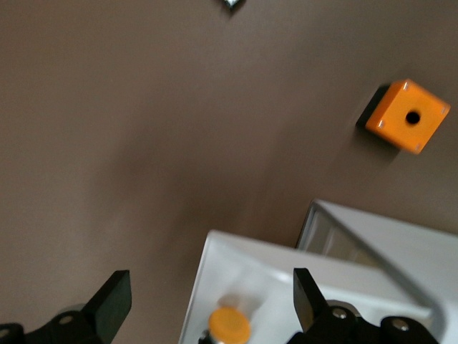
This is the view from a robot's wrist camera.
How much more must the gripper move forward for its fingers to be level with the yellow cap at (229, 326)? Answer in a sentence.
The forward offset of the yellow cap at (229, 326) from the gripper's fingertips along the gripper's pointing direction is 6.4 cm.
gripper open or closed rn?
open
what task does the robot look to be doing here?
probably sorting small objects into containers
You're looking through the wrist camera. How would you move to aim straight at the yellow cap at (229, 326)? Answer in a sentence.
Along its own axes, the gripper should go toward the yellow cap at (229, 326) by 1.0 cm to the right and 8.0 cm down.
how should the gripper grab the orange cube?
by two opposite side faces
